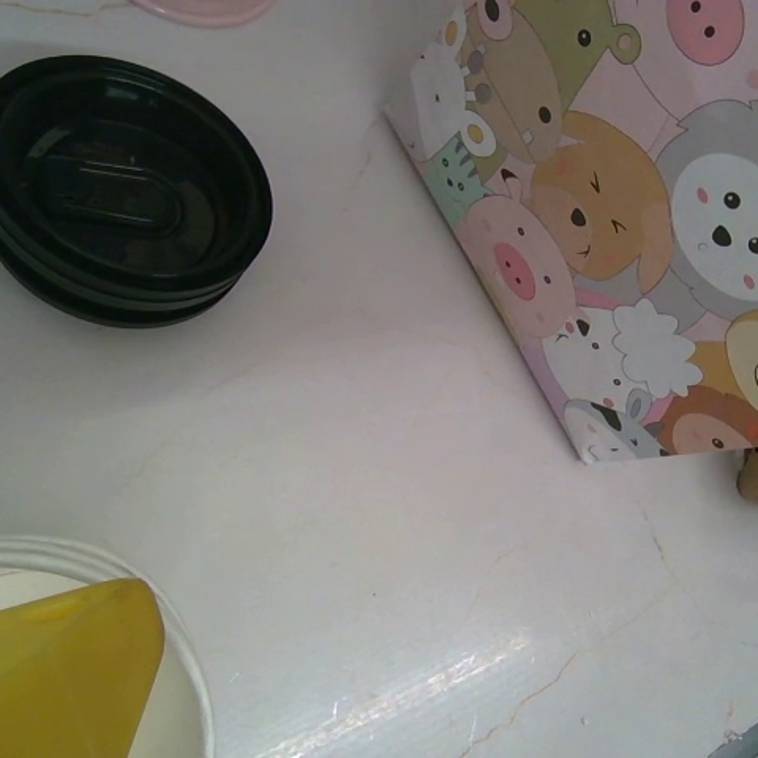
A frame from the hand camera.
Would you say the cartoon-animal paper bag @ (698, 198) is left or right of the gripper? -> right
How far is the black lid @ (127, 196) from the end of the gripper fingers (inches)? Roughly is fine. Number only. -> 8
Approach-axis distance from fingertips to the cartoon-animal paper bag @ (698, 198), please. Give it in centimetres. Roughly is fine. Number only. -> 13
